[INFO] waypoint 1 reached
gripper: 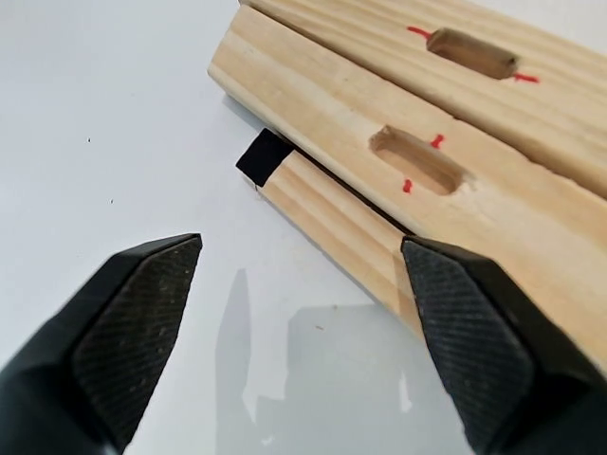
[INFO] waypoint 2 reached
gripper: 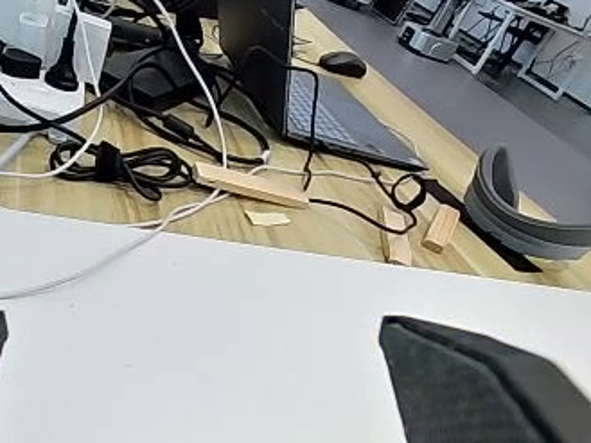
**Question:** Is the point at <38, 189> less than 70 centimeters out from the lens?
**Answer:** Yes.

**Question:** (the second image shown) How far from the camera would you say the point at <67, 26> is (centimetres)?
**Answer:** 55.2

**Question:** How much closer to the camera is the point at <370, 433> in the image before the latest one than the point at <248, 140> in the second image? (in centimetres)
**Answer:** 59.6

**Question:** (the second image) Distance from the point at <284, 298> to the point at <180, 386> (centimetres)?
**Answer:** 14.3

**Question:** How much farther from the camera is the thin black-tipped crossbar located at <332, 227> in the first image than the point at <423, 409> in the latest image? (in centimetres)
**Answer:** 3.4

